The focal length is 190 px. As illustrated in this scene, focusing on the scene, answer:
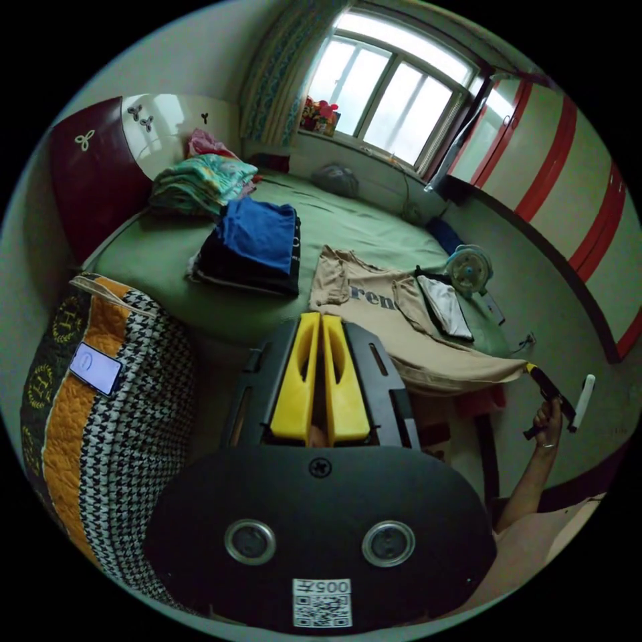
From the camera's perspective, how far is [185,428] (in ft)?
2.31

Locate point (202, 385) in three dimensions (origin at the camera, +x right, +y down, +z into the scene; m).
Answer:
(-0.710, 0.352, 0.943)

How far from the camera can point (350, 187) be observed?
73.23 inches

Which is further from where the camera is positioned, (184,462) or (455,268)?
(455,268)

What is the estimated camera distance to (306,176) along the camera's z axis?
1.88 m

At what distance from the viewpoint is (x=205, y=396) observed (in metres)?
0.92

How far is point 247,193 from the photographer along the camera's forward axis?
1.15m

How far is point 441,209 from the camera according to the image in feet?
7.08

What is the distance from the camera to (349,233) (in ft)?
4.03

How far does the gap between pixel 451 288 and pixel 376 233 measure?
76.6 centimetres

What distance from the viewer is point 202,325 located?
60.5 cm

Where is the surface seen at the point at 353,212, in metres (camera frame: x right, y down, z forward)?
(0.292, -1.092, 1.607)

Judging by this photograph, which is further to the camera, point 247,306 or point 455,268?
point 455,268

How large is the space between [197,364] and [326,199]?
177.1 cm

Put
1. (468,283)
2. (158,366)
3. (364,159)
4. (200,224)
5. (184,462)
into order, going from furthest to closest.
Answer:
(364,159)
(468,283)
(200,224)
(184,462)
(158,366)

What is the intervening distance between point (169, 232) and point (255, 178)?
1.10 meters

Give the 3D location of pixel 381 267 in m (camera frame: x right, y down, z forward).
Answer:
(0.360, -0.362, 1.095)

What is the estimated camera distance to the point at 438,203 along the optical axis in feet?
6.84

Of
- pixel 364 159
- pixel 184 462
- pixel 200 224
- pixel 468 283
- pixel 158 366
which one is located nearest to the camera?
pixel 158 366

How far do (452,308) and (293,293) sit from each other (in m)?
0.99

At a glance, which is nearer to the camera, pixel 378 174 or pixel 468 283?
pixel 468 283

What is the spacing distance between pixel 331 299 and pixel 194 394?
2.688ft

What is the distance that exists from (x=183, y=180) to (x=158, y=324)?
775 millimetres
